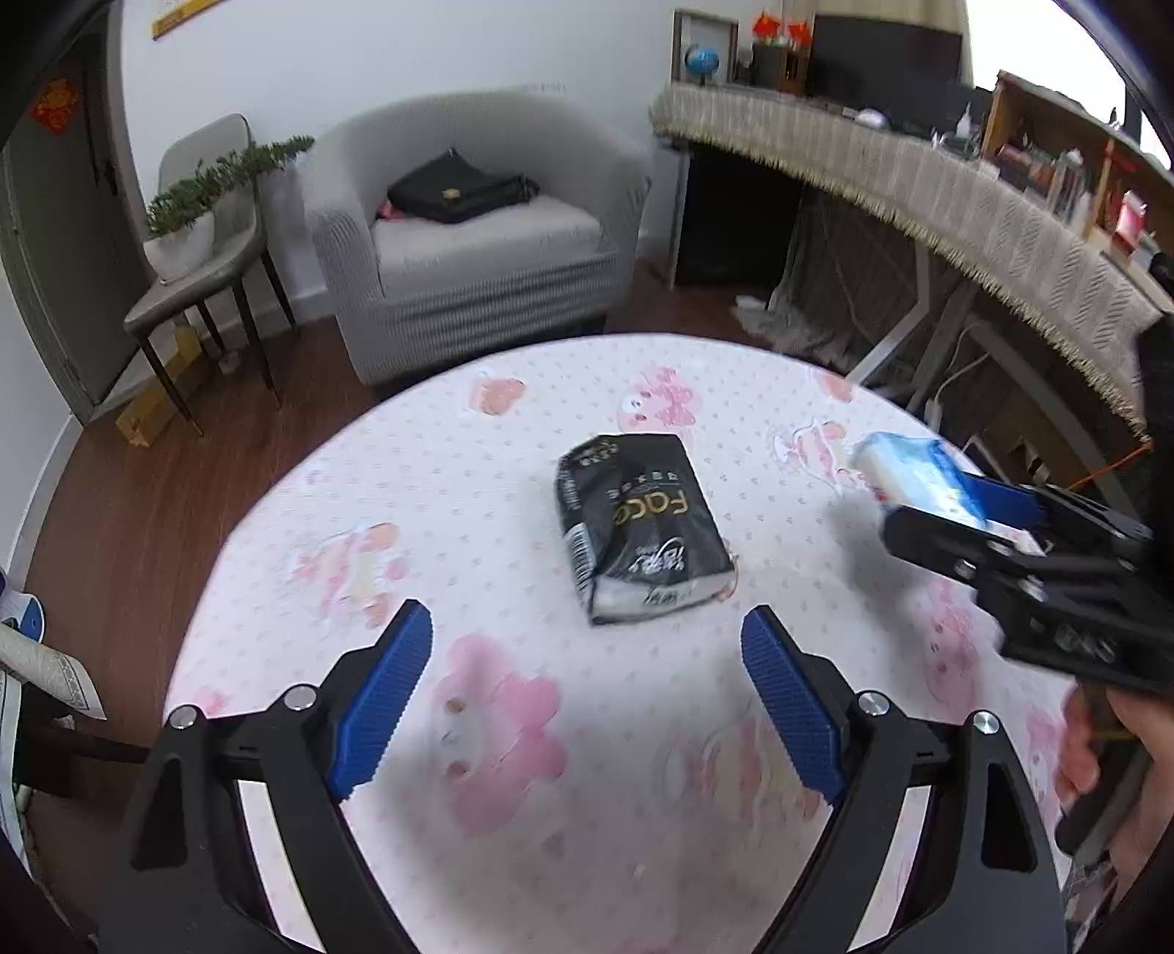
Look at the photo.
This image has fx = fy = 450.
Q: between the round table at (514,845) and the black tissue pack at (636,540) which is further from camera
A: black tissue pack
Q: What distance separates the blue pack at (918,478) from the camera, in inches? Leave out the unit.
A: 5.4
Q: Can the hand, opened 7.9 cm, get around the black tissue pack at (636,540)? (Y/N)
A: Y
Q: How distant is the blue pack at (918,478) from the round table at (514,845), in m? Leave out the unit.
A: 0.193
